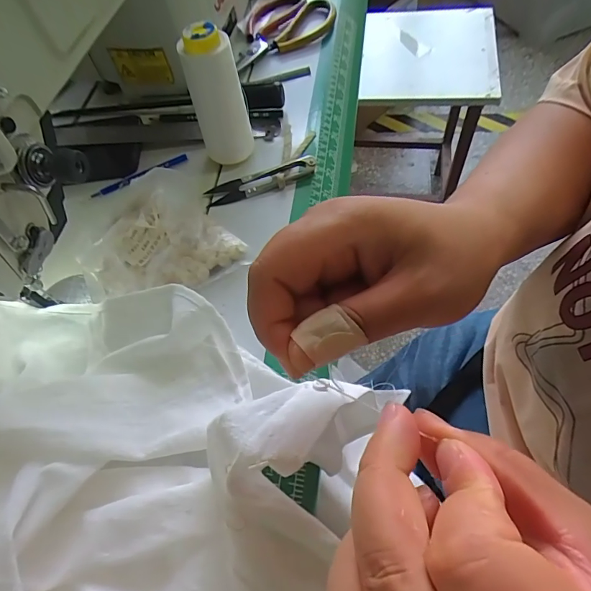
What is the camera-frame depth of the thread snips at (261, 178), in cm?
37.3
